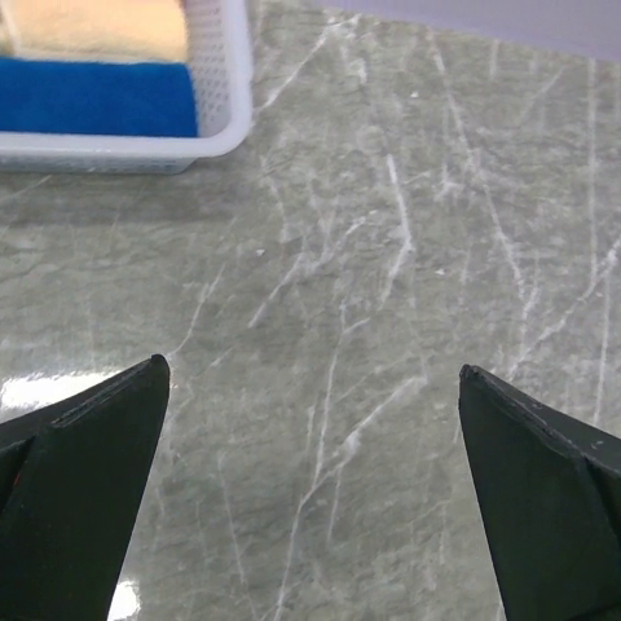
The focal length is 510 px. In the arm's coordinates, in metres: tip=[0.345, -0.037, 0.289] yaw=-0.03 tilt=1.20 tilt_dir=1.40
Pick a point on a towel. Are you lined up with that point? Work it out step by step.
Towel: pixel (1, 93)
Spot straight below the gripper: (209, 429)
Gap right in the image ≈ -0.161 m
Gap up in the image ≈ 0.207 m
Image right, in the arm's axes = (cos(yaw), sin(yaw)) = (cos(-0.03), sin(-0.03)) = (1.000, -0.030)
Image up, in the arm's axes = (-sin(yaw), cos(yaw)) = (0.030, 1.000)
Move = gap right × image right + gap up × image up = -0.161 × (1.000, -0.030) + 0.207 × (0.030, 1.000) = (-0.155, 0.212) m
Target = tip + move = (0.345, -0.037) + (-0.155, 0.212) = (0.190, 0.175) m
Length of the move = √((-0.155)² + 0.212²) = 0.263 m
Lined up (within 0.02 m)? 0.263 ≥ 0.02, so no
